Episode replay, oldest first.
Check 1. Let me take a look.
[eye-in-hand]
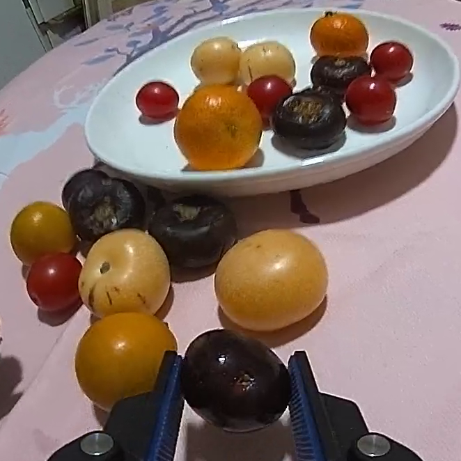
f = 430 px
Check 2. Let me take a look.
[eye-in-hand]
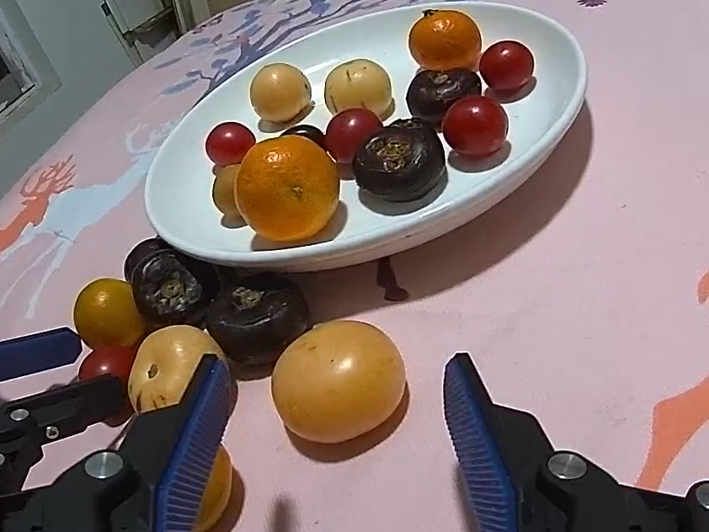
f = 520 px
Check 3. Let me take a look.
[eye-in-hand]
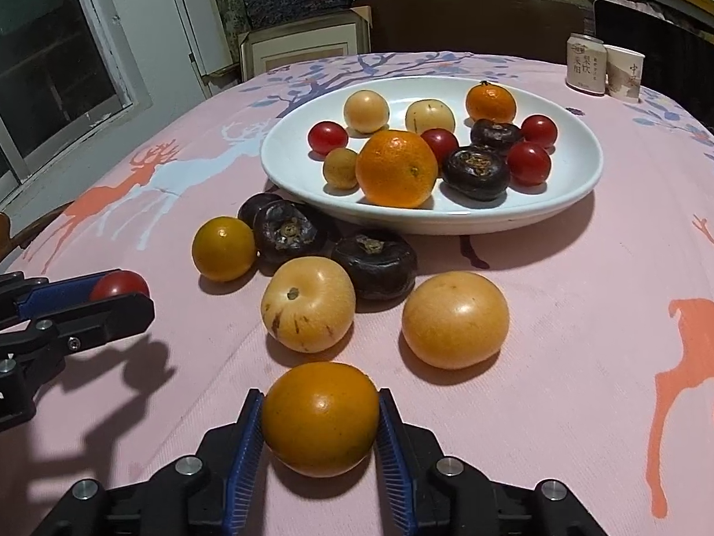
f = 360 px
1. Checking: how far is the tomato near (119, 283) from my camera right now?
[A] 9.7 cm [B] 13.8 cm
B
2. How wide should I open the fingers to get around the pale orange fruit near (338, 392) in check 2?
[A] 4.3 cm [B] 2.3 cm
A
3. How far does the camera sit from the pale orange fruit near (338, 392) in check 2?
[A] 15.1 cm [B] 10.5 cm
A
